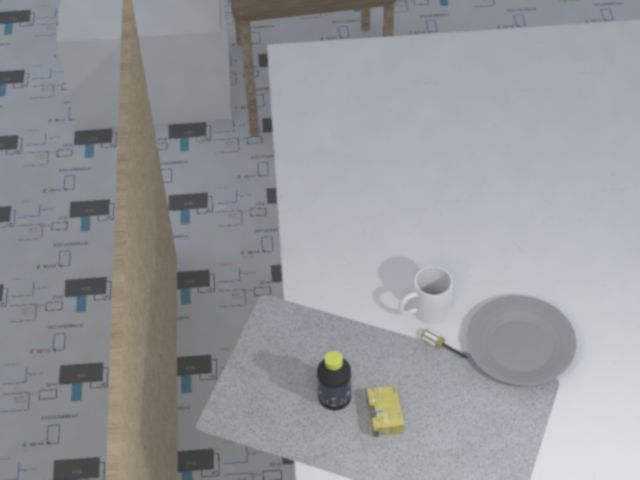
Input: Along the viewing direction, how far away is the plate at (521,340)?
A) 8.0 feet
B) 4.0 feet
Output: A
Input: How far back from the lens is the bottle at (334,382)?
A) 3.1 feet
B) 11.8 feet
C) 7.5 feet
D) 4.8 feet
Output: C
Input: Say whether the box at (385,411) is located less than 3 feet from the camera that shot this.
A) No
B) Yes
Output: A
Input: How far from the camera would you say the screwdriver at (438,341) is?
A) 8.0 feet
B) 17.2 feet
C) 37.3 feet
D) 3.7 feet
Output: A
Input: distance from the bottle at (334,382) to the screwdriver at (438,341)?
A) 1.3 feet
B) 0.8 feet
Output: B
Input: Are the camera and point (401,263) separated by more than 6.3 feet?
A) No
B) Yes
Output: B
